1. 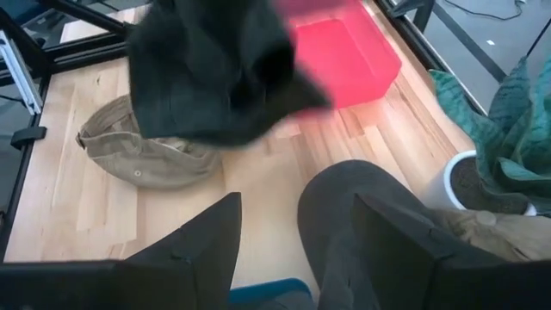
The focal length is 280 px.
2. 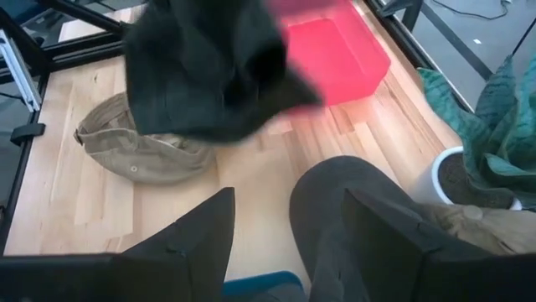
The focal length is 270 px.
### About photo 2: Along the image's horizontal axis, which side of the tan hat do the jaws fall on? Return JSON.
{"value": "right"}

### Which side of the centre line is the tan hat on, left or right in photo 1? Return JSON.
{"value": "left"}

